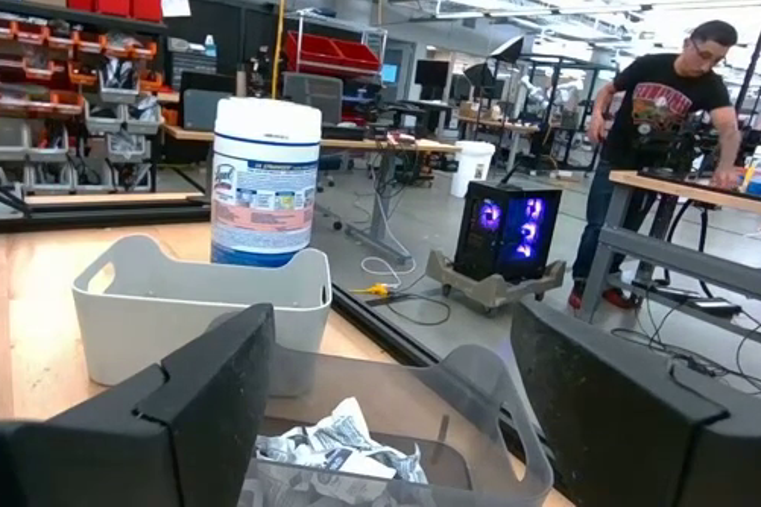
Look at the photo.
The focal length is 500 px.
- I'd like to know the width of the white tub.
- 108 mm
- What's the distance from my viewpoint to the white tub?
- 491 mm
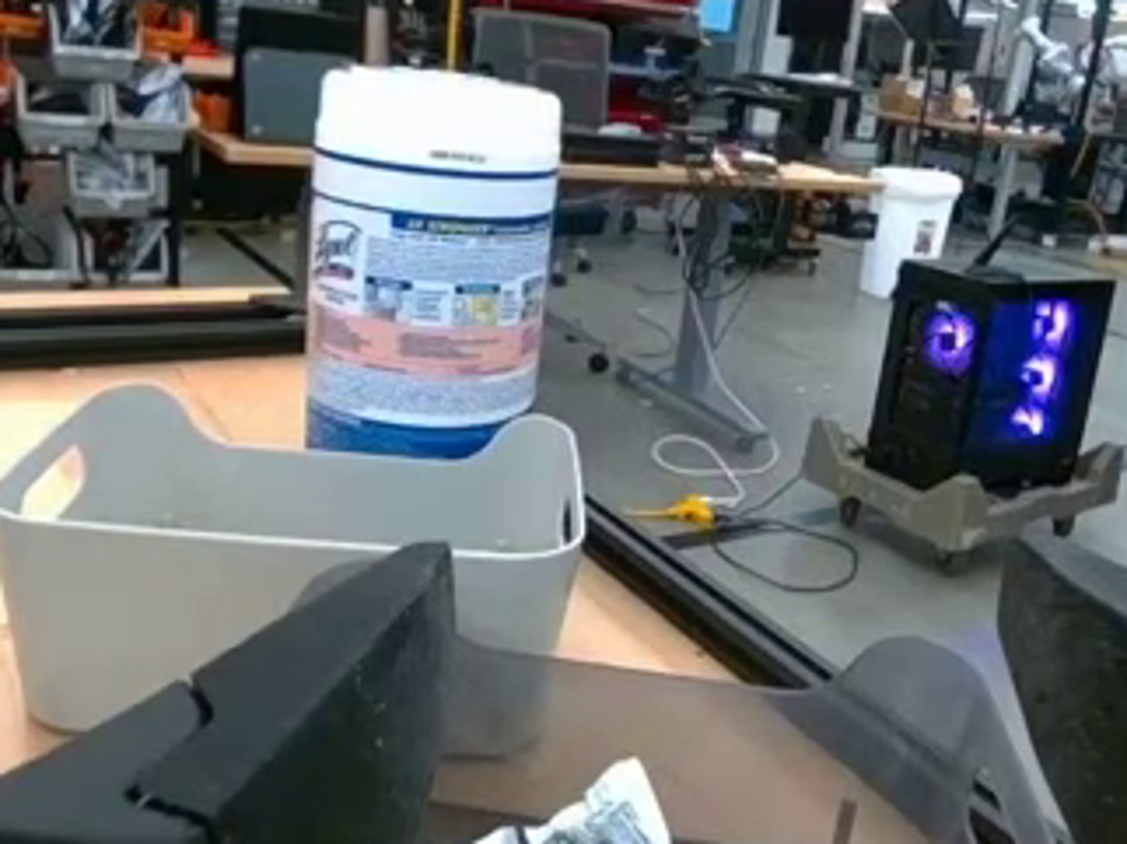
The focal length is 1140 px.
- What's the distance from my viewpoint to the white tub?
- 490 mm
